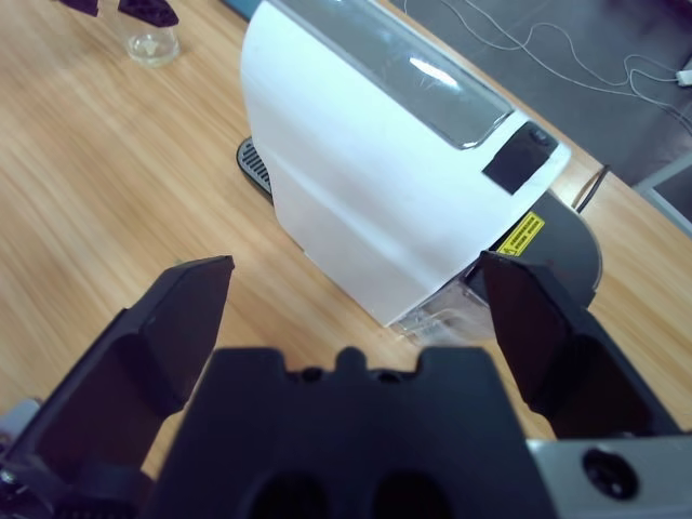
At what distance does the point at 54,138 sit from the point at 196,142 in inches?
6.24

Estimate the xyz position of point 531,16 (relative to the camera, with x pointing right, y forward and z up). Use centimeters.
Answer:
(104.3, 185.0, 151.9)

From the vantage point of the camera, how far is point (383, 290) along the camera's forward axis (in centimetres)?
27.3

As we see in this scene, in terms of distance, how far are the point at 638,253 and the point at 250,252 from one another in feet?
1.67

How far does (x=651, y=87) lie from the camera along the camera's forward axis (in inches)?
71.57

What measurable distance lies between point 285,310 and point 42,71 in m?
0.45

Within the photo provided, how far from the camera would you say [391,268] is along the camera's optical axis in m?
0.23

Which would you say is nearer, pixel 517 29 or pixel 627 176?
pixel 627 176

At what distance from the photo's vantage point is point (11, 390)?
10.88 inches

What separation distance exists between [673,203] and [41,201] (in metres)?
2.24

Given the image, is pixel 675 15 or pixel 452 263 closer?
pixel 452 263

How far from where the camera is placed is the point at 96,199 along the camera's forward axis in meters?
0.35

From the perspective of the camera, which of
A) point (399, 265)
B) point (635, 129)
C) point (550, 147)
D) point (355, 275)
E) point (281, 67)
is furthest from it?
point (635, 129)

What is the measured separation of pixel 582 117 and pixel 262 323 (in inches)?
78.39

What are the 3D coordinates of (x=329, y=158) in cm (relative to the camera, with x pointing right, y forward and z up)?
(-1.6, 19.9, 7.2)

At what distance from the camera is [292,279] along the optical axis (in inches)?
13.78

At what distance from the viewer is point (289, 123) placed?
20.4 centimetres

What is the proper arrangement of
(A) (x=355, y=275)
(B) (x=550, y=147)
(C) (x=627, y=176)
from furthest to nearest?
(C) (x=627, y=176) > (A) (x=355, y=275) > (B) (x=550, y=147)

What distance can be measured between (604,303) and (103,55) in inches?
28.43

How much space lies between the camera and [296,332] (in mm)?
332

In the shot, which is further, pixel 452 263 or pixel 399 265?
pixel 399 265

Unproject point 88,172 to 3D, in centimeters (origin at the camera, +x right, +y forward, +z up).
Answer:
(-29.9, 35.5, 11.5)

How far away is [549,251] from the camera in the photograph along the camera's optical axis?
0.683ft
